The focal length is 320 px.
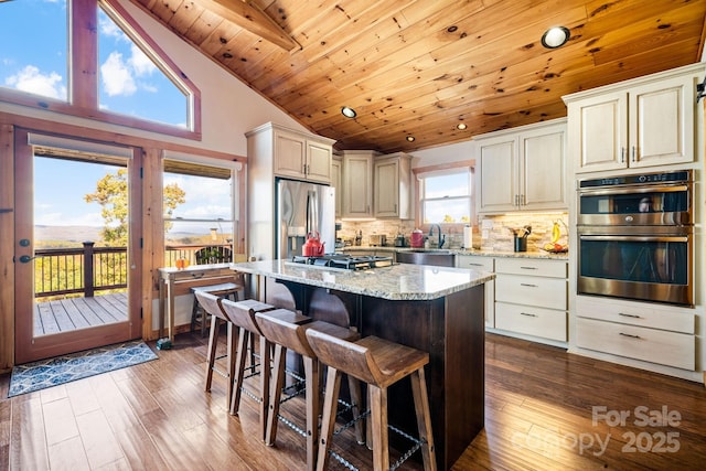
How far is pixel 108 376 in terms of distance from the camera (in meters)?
2.61

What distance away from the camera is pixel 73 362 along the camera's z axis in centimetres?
288

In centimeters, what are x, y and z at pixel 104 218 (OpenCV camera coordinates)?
(-259, -17, 334)

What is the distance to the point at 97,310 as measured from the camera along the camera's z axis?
11.0ft

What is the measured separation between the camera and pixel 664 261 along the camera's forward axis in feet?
8.61

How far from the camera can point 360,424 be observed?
1813 millimetres

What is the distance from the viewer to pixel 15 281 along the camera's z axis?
9.21ft

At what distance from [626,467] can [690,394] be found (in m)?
1.28

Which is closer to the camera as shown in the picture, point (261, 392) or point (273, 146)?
point (261, 392)

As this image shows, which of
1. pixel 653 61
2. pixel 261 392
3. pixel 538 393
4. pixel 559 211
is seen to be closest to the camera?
pixel 261 392

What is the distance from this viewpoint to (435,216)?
494 centimetres

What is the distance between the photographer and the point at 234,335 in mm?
2213

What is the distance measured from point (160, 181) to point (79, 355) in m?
1.87

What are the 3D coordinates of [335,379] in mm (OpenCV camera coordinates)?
(-79, 671, 1492)

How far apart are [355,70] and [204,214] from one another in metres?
2.49

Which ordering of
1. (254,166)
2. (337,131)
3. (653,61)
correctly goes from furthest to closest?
1. (337,131)
2. (254,166)
3. (653,61)

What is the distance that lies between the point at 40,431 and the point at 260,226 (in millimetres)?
2600

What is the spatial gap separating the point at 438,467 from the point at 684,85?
3.33m

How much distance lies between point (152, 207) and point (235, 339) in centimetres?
216

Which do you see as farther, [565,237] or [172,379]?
[565,237]

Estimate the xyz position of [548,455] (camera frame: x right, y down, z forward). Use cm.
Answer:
(105, 118, 172)

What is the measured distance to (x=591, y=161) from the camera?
296cm

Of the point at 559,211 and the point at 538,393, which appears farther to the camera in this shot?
the point at 559,211
